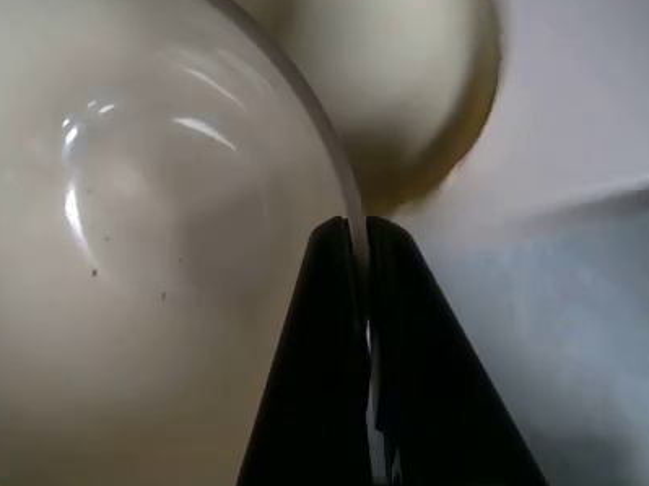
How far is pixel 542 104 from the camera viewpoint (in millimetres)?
215

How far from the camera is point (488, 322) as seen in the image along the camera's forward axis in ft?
2.036

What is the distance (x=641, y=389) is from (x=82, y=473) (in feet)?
1.907

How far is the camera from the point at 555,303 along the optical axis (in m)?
0.594

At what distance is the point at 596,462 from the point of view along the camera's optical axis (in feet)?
1.895

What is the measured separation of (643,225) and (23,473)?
597 millimetres

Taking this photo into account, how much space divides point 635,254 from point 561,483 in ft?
0.871

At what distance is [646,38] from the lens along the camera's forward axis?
202mm

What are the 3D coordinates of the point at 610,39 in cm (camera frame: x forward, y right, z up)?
(20.6, 11.0, 7.9)

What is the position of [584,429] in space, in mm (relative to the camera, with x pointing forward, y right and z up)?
(582, 285, -205)

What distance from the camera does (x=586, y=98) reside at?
209 millimetres

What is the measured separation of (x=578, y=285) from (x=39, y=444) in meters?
0.560

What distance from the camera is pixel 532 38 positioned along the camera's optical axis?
21.6 centimetres

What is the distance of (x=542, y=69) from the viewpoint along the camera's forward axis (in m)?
0.215

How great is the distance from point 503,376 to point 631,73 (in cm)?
47.6

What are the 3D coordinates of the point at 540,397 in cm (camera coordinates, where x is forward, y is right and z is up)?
(60.0, 24.4, -17.5)

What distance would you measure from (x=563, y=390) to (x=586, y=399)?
0.024 m

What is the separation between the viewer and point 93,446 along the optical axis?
16.8 cm
